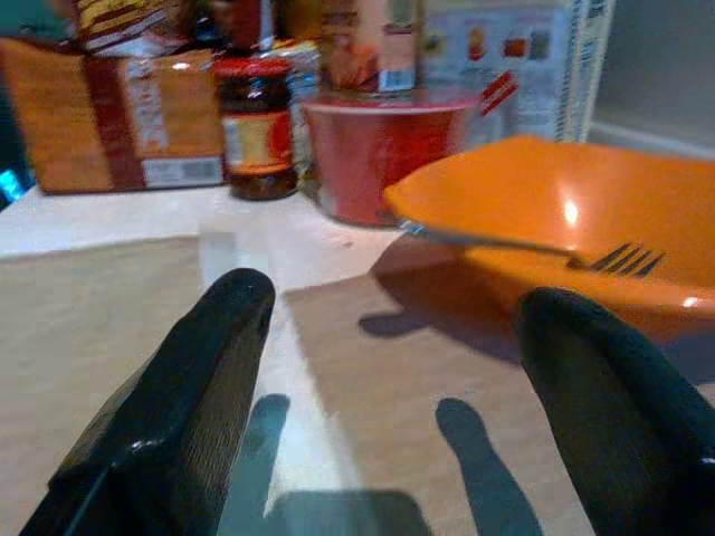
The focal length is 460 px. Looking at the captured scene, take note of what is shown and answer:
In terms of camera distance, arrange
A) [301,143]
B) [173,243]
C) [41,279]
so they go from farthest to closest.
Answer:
[301,143]
[173,243]
[41,279]

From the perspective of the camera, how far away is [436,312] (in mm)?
221

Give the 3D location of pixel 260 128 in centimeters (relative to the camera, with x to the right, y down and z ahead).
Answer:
(-7.7, -10.7, 34.8)

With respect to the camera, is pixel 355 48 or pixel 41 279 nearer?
pixel 41 279

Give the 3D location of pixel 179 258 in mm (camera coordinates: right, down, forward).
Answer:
(-111, -6, 277)

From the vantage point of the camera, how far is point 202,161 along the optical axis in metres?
0.392

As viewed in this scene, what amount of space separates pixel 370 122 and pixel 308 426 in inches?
7.35

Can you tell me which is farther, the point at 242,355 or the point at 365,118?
the point at 365,118

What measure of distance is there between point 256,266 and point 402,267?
0.282 feet

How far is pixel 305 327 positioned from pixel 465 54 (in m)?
0.280

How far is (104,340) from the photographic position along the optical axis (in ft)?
0.666

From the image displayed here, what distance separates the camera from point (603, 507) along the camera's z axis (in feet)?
0.237

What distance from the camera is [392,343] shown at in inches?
7.89

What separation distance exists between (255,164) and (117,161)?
12.3 cm

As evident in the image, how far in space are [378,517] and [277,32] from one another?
0.380m

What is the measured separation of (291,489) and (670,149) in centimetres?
41.8

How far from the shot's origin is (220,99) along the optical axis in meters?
0.343

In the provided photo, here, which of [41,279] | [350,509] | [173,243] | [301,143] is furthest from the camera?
[301,143]

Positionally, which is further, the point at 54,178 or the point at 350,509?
the point at 54,178

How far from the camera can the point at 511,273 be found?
147 mm

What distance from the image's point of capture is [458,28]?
0.362 meters

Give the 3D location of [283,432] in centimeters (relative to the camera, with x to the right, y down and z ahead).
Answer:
(-2.7, 5.6, 15.6)

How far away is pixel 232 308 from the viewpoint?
84 millimetres
